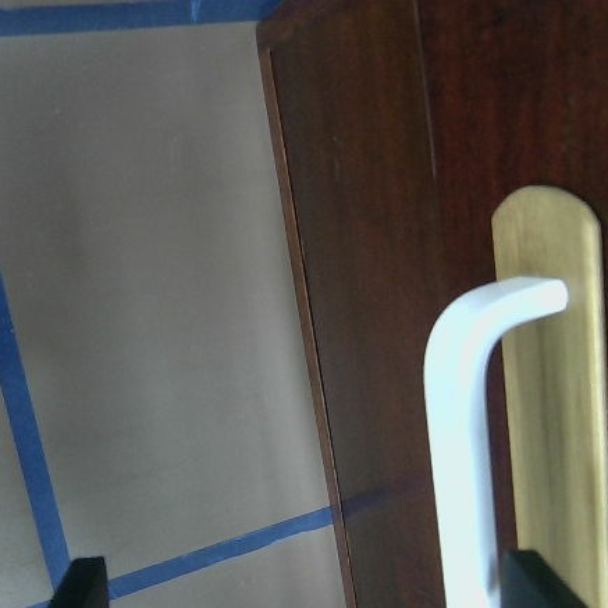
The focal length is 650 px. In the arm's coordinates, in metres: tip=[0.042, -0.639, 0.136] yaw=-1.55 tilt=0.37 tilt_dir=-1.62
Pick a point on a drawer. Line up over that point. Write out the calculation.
Drawer: at (373, 388)
Where the gripper would land: (168, 426)
Gap right in the picture ≈ 0.069 m
Gap up in the picture ≈ 0.024 m
Picture right, in the arm's axes = (cos(yaw), sin(yaw)) = (cos(-1.55), sin(-1.55)) = (0.021, -1.000)
Picture up, in the arm's axes = (-sin(yaw), cos(yaw)) = (1.000, 0.021)
Move = gap right × picture right + gap up × picture up = 0.069 × (0.021, -1.000) + 0.024 × (1.000, 0.021) = (0.025, -0.068) m
Goal = tip + move = (0.042, -0.639) + (0.025, -0.068) = (0.067, -0.707) m
Length of the move = √(0.025² + (-0.068)²) = 0.072 m
Lined up already (within 0.02 m)? 0.072 ≥ 0.02, so no
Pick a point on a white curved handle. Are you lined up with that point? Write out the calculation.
White curved handle: at (458, 461)
Where the gripper would land: (168, 426)
Gap right in the picture ≈ 0.029 m
Gap up in the picture ≈ 0.030 m, after correcting for the viewing angle (in raw pixels, the point is below the landing spot)
Picture right, in the arm's axes = (cos(yaw), sin(yaw)) = (cos(-1.55), sin(-1.55)) = (0.021, -1.000)
Picture up, in the arm's axes = (-sin(yaw), cos(yaw)) = (1.000, 0.021)
Move = gap right × picture right + gap up × picture up = 0.029 × (0.021, -1.000) + 0.030 × (1.000, 0.021) = (0.031, -0.028) m
Goal = tip + move = (0.042, -0.639) + (0.031, -0.028) = (0.073, -0.667) m
Length of the move = √(0.031² + (-0.028)²) = 0.042 m
Lined up (within 0.02 m)? 0.042 ≥ 0.02, so no
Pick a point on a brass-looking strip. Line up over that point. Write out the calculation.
Brass-looking strip: at (553, 418)
Where the gripper would land: (168, 426)
Gap right in the picture ≈ 0.058 m
Gap up in the picture ≈ 0.037 m
Picture right, in the arm's axes = (cos(yaw), sin(yaw)) = (cos(-1.55), sin(-1.55)) = (0.021, -1.000)
Picture up, in the arm's axes = (-sin(yaw), cos(yaw)) = (1.000, 0.021)
Move = gap right × picture right + gap up × picture up = 0.058 × (0.021, -1.000) + 0.037 × (1.000, 0.021) = (0.038, -0.057) m
Goal = tip + move = (0.042, -0.639) + (0.038, -0.057) = (0.080, -0.696) m
Length of the move = √(0.038² + (-0.057)²) = 0.069 m
Lined up already (within 0.02 m)? 0.069 ≥ 0.02, so no
